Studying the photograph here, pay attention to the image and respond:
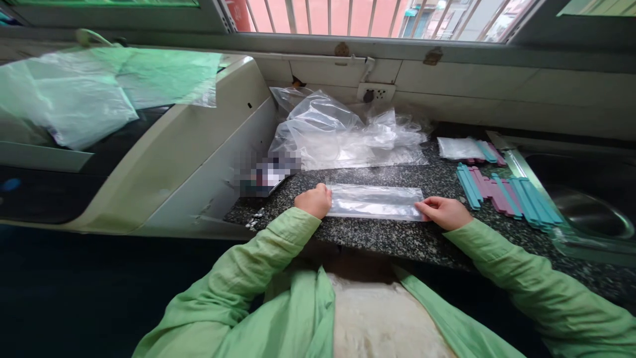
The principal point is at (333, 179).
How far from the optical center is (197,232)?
0.354 metres

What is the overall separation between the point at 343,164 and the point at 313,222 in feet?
0.760

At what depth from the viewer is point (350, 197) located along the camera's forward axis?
36.6 cm

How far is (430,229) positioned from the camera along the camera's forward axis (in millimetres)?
324

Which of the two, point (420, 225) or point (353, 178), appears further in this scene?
point (353, 178)

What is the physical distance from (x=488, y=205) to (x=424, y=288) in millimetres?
277

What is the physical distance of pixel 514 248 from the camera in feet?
0.776

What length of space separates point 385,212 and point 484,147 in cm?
41.0

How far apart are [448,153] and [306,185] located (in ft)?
1.328

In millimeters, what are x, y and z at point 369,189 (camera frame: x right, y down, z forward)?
(85, 32, 366)

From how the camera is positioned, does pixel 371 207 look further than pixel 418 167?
No

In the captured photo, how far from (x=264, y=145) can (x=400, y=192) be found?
45.2 centimetres

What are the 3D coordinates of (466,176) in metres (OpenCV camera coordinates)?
(0.340, -0.009, 0.400)

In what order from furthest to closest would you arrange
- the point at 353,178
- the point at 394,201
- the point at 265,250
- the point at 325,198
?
1. the point at 353,178
2. the point at 394,201
3. the point at 325,198
4. the point at 265,250

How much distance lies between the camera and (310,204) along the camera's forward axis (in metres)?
0.289

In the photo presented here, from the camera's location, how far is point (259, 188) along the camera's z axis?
18.33 inches

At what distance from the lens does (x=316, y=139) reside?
0.480 m

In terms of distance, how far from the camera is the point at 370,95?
52.5cm

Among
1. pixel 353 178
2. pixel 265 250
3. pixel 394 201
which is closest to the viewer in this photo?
pixel 265 250

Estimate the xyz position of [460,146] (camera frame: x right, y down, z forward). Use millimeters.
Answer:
(365, -122, 448)

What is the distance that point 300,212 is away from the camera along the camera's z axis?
27.8cm

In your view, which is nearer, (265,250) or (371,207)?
(265,250)

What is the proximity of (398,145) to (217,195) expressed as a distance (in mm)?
526
